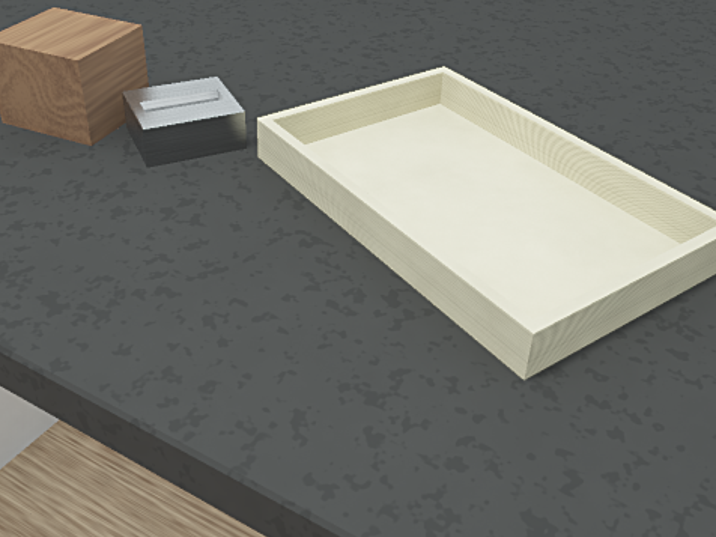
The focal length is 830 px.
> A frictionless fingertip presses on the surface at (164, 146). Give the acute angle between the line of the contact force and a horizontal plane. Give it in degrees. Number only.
0
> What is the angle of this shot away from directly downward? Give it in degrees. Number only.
53
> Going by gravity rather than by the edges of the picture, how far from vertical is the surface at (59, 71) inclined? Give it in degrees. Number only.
0
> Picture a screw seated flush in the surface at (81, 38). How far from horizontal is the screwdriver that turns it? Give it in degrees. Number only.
90
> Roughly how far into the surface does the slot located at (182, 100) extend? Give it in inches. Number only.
0.2
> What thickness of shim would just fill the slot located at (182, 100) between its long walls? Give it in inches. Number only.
0.6
